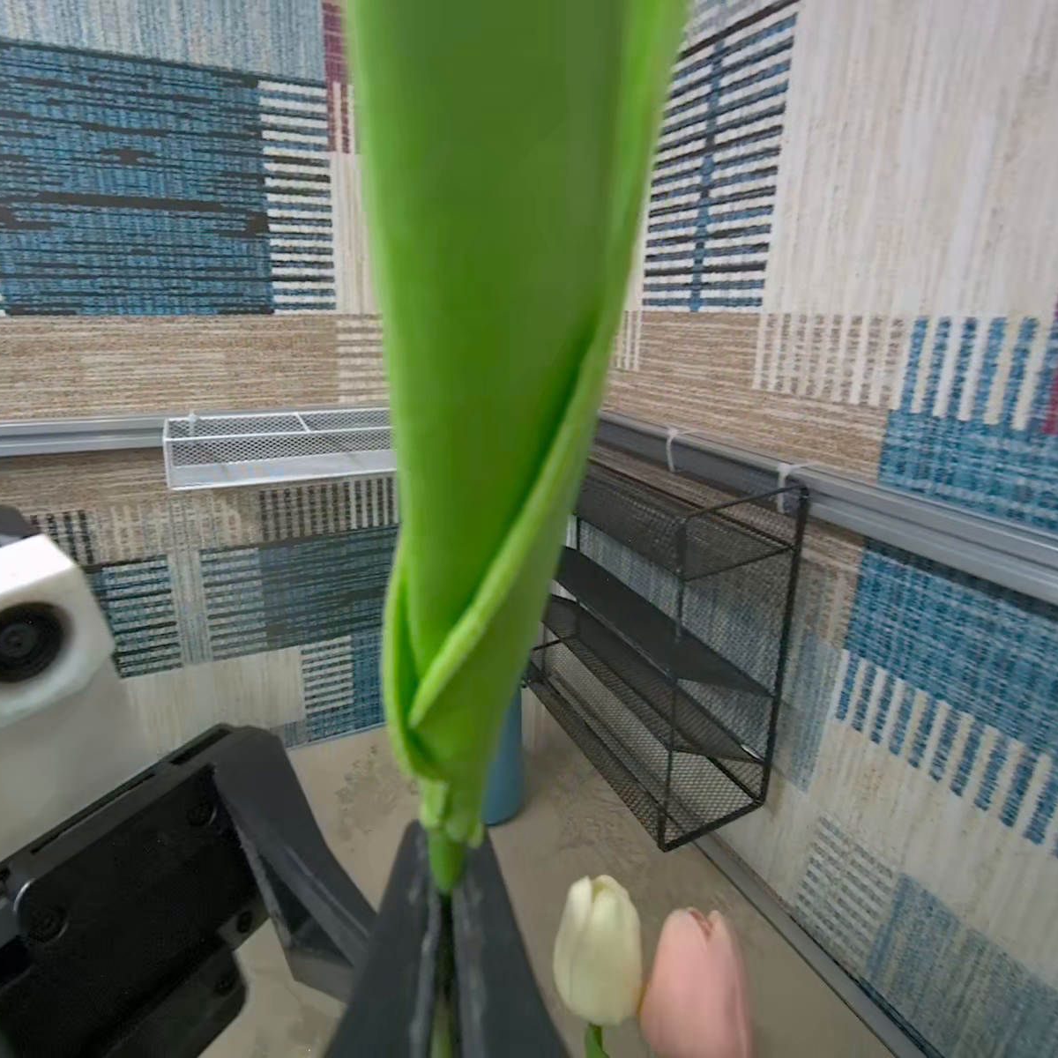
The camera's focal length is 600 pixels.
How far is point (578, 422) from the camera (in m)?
0.060
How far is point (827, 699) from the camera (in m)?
0.523
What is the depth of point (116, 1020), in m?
0.154
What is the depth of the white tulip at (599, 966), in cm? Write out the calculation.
Real size ≈ 3.1 cm
Opposite edges: (553, 966), (642, 966)
Size in the image = 642 − 553 = 89 px
Depth = focal length × real size / size in the image = 600 × 3.1 / 89 = 20.9 cm
